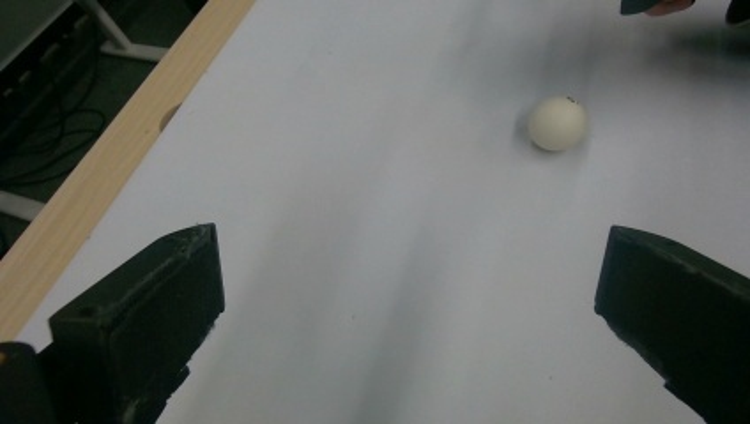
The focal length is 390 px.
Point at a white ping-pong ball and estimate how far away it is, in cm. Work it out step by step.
Position in the image: (558, 121)
Edges: (557, 98), (557, 151)
Size in the image = 151 - 98 = 53 px
Actual size ≈ 3.8 cm
Depth = focal length · actual size / size in the image = 390 · 3.8 / 53 = 28.0 cm
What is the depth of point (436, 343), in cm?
24.8
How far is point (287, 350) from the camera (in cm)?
26.0
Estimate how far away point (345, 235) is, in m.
0.294
